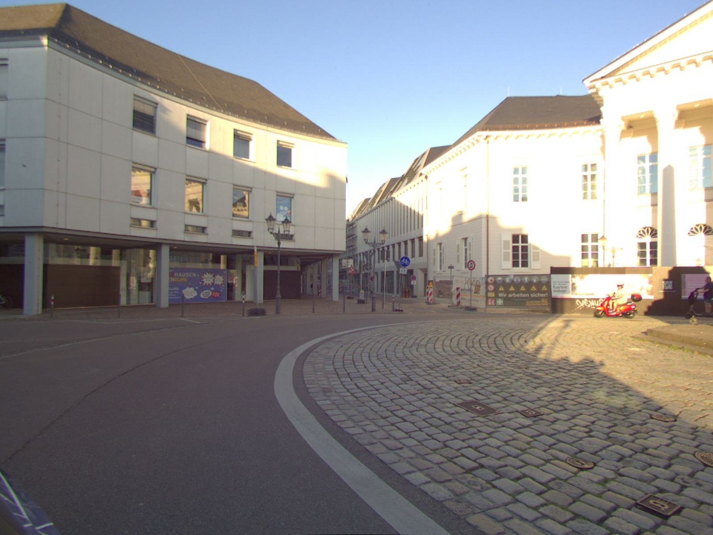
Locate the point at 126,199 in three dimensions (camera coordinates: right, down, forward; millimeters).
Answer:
(-11619, -3371, 22592)

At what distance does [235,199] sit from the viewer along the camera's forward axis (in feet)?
93.6

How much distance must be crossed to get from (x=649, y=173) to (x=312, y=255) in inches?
967

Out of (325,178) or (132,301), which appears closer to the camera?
(132,301)

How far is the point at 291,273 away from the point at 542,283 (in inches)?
713

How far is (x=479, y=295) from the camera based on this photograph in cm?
2575

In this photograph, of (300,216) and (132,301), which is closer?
(132,301)

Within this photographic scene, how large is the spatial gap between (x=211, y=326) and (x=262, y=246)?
14603 millimetres

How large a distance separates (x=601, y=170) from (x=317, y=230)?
71.3 ft

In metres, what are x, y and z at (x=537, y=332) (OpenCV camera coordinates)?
(4.73, 1.64, 11.56)

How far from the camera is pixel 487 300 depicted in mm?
25190

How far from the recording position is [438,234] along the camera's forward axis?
43.5 m

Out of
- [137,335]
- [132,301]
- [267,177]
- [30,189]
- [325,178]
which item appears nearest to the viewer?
[137,335]

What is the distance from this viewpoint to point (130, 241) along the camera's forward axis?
2284cm

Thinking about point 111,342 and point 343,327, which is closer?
point 111,342

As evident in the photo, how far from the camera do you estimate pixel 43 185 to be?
62.4ft

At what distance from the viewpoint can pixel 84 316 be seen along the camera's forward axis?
20.2m

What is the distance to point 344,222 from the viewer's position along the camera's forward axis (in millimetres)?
33064

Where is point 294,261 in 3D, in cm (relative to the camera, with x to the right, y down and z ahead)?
(-485, -50, 3475)

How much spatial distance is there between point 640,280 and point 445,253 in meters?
19.6

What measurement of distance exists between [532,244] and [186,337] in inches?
1150

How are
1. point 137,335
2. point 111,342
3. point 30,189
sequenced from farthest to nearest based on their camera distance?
point 30,189, point 137,335, point 111,342

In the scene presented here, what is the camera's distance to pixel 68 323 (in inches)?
657
